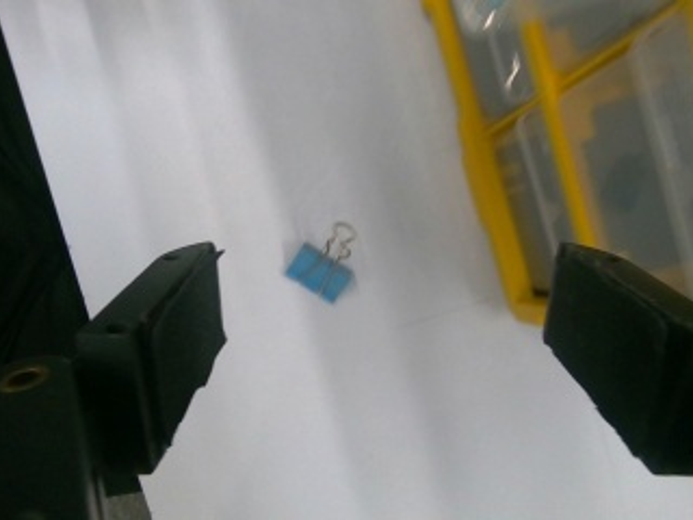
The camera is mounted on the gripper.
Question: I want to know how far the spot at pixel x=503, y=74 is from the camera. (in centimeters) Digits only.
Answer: 26.7

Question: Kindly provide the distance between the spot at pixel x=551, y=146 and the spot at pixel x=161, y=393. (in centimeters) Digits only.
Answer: 24.2

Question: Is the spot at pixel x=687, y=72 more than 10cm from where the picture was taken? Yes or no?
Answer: Yes

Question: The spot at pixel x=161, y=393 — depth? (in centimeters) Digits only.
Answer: 7.3

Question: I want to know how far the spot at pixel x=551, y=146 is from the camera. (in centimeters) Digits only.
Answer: 25.3

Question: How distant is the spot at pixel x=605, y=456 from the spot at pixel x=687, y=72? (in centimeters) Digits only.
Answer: 32.1

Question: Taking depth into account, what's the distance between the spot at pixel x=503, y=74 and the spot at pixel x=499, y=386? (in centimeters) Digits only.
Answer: 22.9

